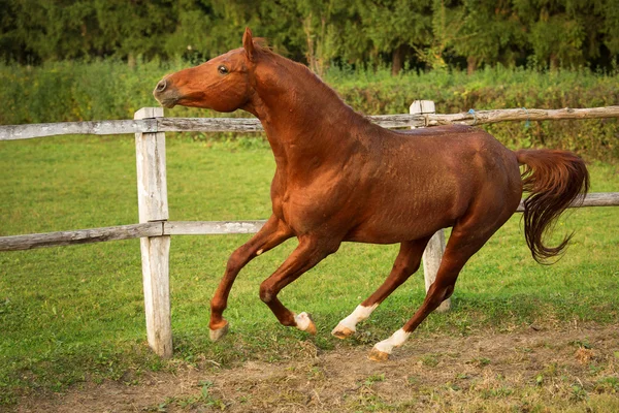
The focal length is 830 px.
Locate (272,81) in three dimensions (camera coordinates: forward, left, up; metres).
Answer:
(4.89, 0.22, 0.74)

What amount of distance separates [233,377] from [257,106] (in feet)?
6.32

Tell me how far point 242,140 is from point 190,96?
13645 mm

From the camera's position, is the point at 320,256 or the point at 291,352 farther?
the point at 291,352

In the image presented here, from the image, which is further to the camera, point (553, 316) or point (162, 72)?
point (162, 72)

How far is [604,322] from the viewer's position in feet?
22.9

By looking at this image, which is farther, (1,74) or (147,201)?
(1,74)

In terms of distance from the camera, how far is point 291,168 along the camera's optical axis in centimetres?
509

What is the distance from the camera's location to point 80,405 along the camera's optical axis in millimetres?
5305

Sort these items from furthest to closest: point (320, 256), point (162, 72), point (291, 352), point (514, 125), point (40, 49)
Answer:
point (40, 49), point (162, 72), point (514, 125), point (291, 352), point (320, 256)

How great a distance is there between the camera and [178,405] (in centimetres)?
518

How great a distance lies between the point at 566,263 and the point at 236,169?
8.07 metres

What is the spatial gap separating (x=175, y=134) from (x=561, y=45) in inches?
437

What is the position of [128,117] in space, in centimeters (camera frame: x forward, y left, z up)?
(2134, 464, 229)

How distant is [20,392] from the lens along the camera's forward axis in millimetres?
5352

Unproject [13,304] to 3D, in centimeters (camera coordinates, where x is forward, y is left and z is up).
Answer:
(816, 290, -96)

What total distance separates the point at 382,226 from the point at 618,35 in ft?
63.5

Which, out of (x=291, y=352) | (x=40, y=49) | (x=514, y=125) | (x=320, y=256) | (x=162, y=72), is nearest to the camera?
(x=320, y=256)

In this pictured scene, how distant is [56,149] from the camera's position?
18797 mm

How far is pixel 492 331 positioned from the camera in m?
6.82

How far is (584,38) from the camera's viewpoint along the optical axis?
23047 millimetres

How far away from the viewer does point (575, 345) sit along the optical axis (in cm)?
623

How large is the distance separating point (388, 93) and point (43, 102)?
10.0 m
